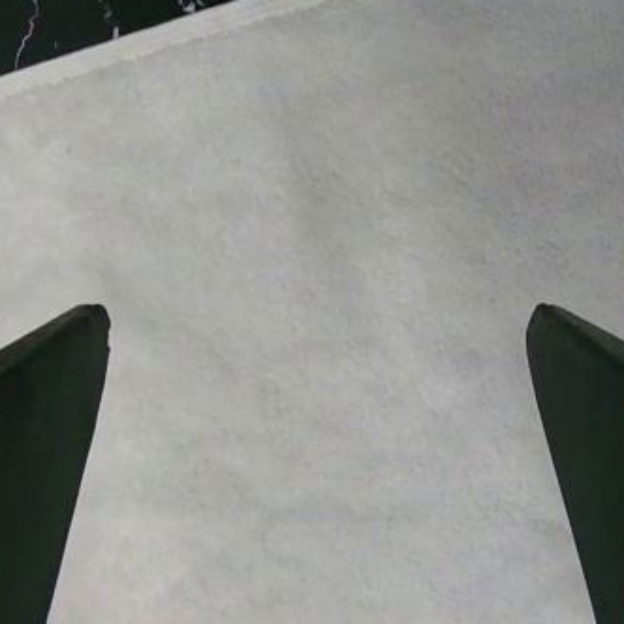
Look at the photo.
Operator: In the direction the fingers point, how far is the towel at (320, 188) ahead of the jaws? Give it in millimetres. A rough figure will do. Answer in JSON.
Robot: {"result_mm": 86}
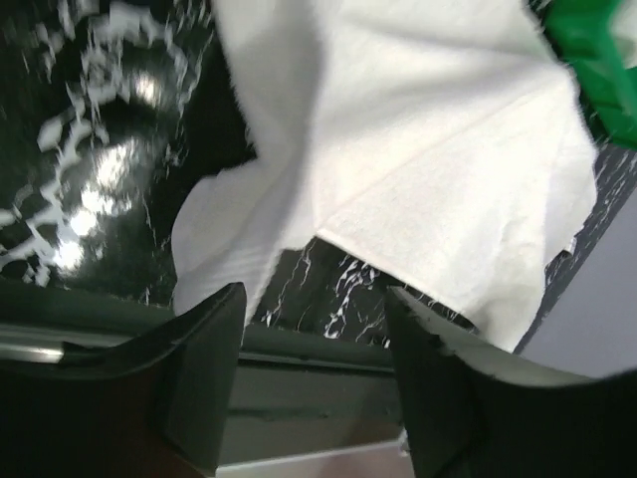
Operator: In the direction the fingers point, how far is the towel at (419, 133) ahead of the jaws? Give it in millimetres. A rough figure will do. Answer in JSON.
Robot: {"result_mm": 180}
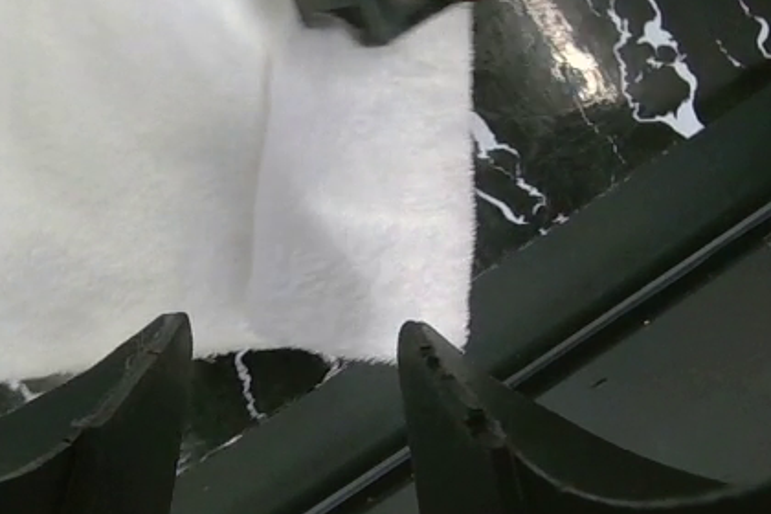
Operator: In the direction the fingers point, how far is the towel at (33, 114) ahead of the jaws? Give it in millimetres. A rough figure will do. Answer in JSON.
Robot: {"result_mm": 76}
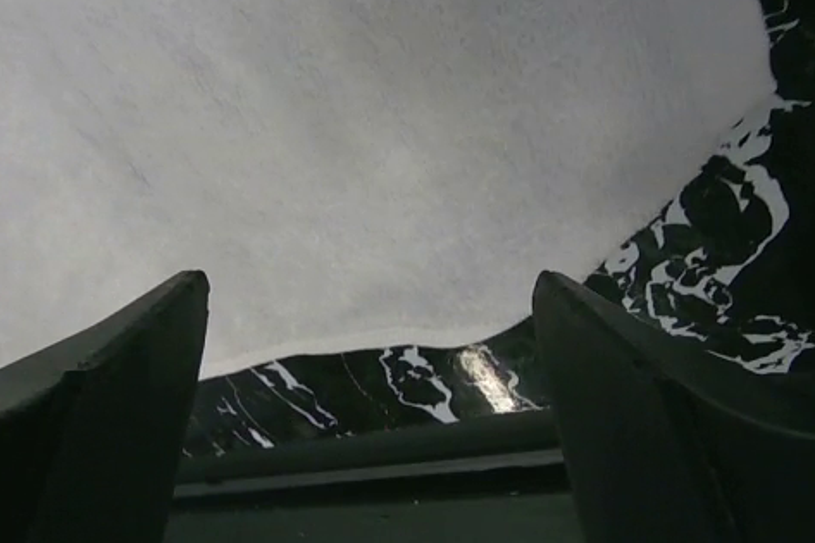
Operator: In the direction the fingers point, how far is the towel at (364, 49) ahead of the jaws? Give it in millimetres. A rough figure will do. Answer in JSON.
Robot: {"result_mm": 68}
